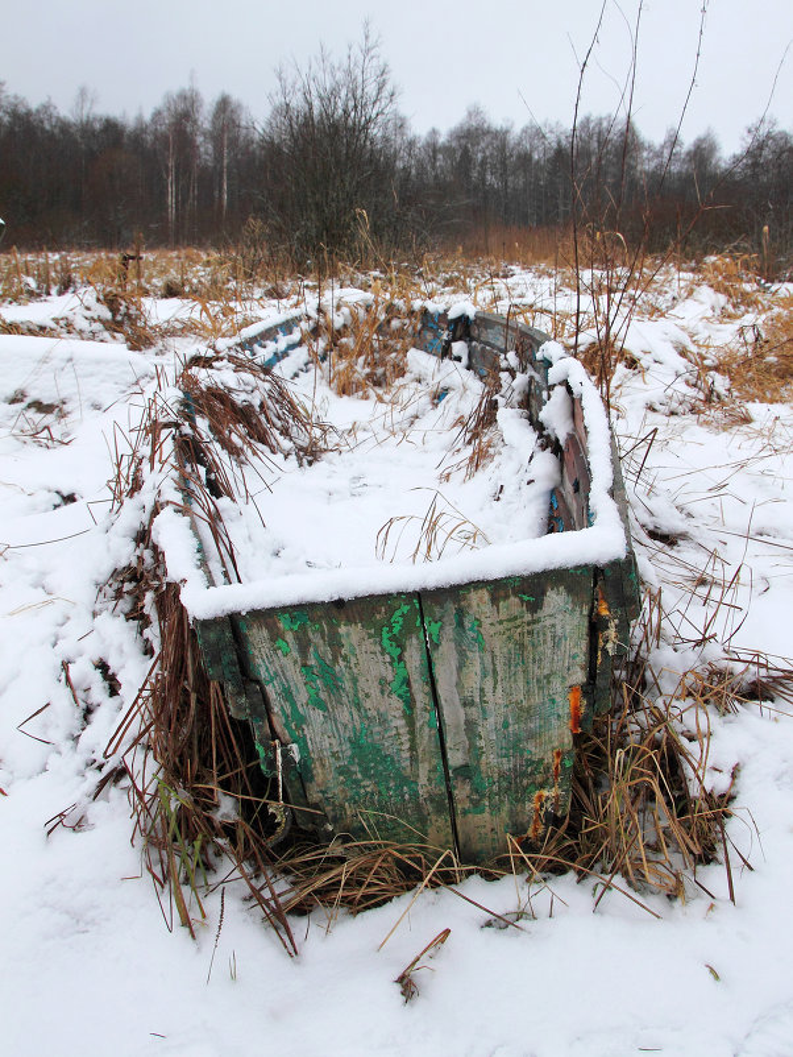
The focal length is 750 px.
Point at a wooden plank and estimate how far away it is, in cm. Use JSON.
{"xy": [509, 700], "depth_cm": 151.6}
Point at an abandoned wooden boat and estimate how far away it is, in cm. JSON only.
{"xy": [443, 647], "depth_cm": 144.7}
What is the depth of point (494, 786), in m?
1.623
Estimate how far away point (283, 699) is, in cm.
149.0
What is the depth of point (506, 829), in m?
1.690
